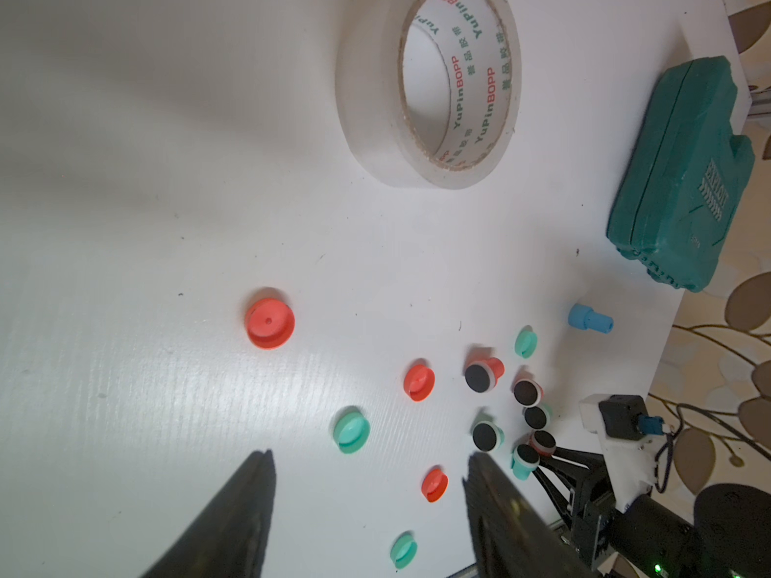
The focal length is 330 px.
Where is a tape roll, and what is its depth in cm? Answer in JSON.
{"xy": [409, 154], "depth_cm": 15.9}
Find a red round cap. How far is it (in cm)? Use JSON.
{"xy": [269, 319], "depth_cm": 18.3}
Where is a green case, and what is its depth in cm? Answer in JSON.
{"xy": [687, 177], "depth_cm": 33.7}
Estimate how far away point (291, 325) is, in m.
0.190
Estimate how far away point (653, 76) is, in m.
0.359
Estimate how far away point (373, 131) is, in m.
0.163
